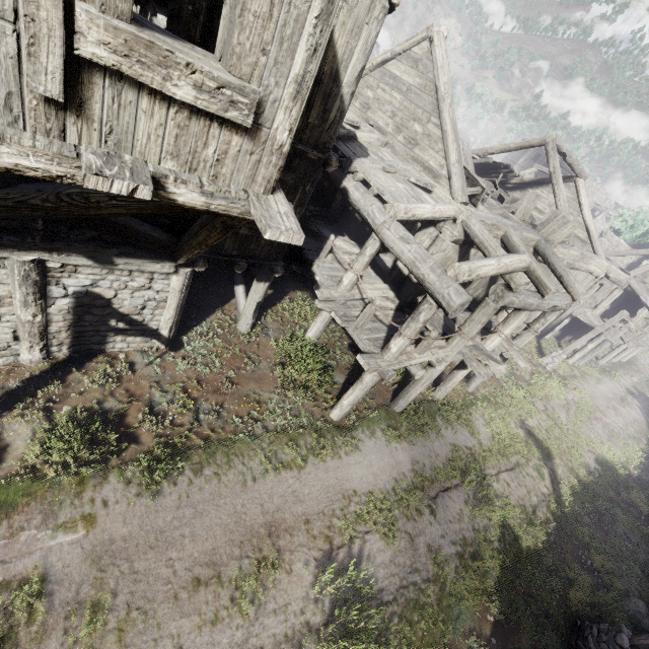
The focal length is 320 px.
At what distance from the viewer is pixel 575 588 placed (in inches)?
360

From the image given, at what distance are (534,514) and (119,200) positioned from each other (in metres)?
13.4

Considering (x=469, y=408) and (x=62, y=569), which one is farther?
(x=469, y=408)

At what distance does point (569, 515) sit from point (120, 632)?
42.9 feet

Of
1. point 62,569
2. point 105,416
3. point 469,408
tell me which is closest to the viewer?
point 62,569

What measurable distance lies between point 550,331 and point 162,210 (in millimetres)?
24537

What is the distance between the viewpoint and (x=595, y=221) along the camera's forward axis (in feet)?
178

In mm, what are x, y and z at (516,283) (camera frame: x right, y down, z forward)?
(4661, -996, 7871)

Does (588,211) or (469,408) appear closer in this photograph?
(469,408)

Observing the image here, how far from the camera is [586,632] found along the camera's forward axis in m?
8.02

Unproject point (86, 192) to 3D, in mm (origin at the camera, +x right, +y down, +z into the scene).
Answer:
(-2641, -1470, 3604)

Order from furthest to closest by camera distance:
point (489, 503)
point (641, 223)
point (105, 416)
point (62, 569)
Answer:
1. point (641, 223)
2. point (489, 503)
3. point (105, 416)
4. point (62, 569)

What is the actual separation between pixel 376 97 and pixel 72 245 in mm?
10760

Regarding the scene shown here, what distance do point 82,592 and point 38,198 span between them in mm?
5585

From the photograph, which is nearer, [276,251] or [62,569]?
[62,569]

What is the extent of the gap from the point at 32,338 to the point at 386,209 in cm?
809

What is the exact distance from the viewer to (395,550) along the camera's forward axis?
734 centimetres

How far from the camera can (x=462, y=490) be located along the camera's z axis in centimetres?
950

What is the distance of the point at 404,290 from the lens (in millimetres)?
9984

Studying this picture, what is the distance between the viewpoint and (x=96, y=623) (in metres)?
4.74

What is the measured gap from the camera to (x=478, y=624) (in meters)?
7.35

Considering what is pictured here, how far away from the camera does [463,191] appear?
8.93 meters

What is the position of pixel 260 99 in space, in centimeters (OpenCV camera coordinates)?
(-61, -214, 309)
